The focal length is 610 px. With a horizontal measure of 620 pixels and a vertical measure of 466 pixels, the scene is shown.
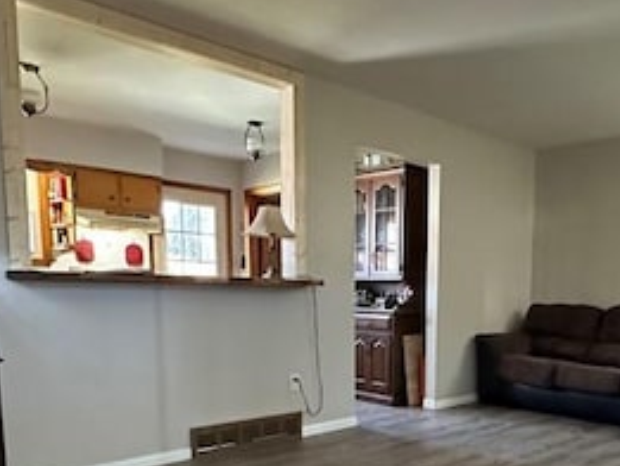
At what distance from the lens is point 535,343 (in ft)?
18.2

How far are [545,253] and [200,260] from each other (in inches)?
162

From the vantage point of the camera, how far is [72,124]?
6.62 metres

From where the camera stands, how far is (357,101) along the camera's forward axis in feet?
16.1

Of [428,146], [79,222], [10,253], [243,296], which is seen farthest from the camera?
[79,222]

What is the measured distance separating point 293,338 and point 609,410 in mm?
2569

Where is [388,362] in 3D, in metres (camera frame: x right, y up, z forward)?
(0.76, -1.24, 5.59)

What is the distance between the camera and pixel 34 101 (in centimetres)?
546

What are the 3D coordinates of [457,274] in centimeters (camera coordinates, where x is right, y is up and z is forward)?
(139, -40, 554)

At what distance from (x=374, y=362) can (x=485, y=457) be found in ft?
7.36

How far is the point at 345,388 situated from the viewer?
466cm

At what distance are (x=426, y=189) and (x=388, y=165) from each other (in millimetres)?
619

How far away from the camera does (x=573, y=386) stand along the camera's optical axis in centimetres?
460

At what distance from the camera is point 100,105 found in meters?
6.03

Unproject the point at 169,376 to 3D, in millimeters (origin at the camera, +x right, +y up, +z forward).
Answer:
(-833, -925, 3906)

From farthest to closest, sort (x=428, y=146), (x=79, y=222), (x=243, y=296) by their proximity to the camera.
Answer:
(x=79, y=222) > (x=428, y=146) > (x=243, y=296)

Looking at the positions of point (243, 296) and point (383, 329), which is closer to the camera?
point (243, 296)

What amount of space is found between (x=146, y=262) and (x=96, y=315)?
11.4 feet

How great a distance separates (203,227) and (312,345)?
3.66 m

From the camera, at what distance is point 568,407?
4.64m

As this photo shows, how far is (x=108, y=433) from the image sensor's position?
11.9ft

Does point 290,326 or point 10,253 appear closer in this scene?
point 10,253

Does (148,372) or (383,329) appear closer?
(148,372)
